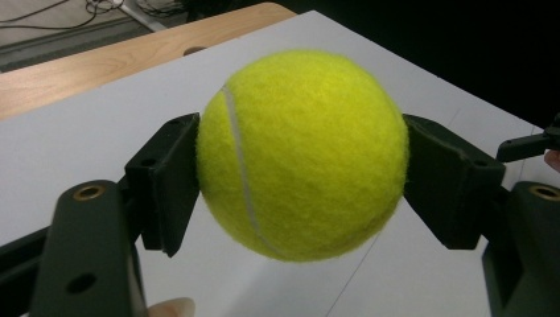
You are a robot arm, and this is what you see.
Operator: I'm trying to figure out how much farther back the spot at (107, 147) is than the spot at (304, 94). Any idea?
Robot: 18.6 centimeters
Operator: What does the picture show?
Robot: A fuzzy yellow-green tennis ball sits between two black gripper jaws above a white surface, with a wooden edge and some cables behind.
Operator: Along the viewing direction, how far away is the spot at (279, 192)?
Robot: 6.3 centimeters
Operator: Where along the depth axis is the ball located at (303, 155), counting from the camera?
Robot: 6.0 centimeters
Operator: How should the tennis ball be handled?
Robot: Grip it on opposite sides with gentle, even pressure so it doesn't slip or roll away.
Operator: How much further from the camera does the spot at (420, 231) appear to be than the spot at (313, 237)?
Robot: 18.7 centimeters
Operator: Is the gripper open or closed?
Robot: Partly open, around a ball
